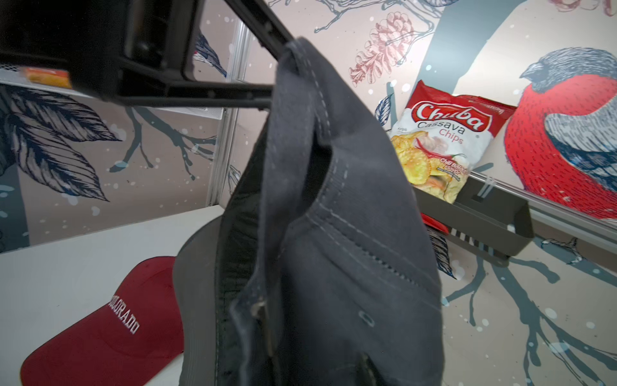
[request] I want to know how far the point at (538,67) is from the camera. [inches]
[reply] ~16 in
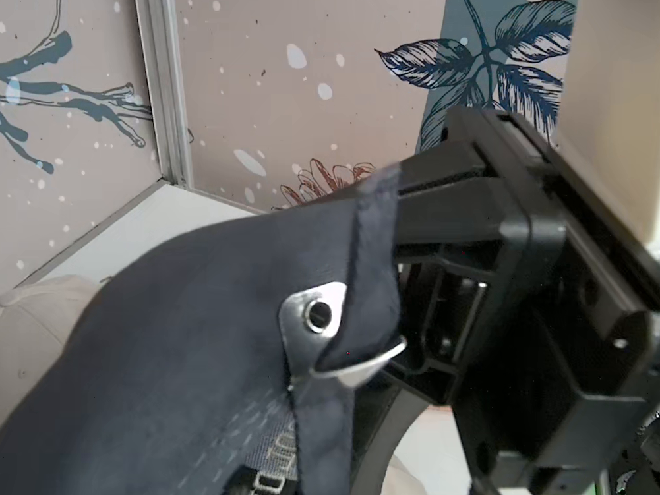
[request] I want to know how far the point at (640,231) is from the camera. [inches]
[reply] ~4 in
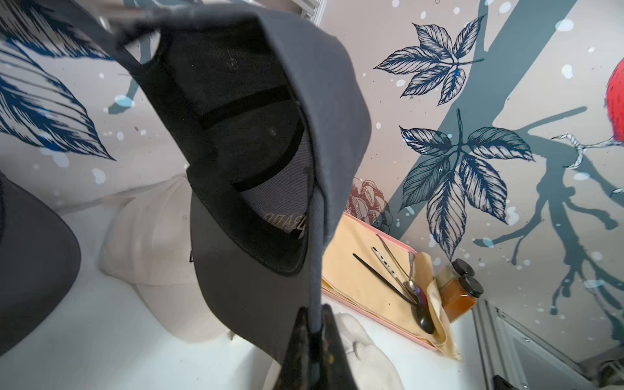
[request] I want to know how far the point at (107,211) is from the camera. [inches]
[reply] ~14 in
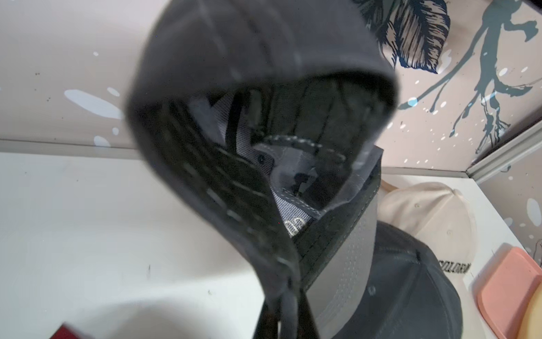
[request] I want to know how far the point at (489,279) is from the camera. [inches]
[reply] ~17 in
